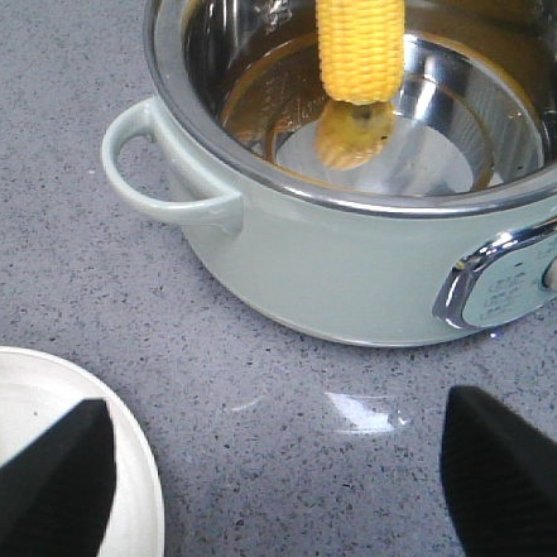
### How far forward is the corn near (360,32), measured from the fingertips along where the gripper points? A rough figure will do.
0.20 m

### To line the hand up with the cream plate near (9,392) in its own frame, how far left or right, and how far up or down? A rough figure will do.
left: 0.14 m; down: 0.11 m

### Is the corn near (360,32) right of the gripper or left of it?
right

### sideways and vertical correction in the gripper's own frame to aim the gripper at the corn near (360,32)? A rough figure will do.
right: 0.04 m; up: 0.07 m

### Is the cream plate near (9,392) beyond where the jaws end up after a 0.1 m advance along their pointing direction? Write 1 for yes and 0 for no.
1

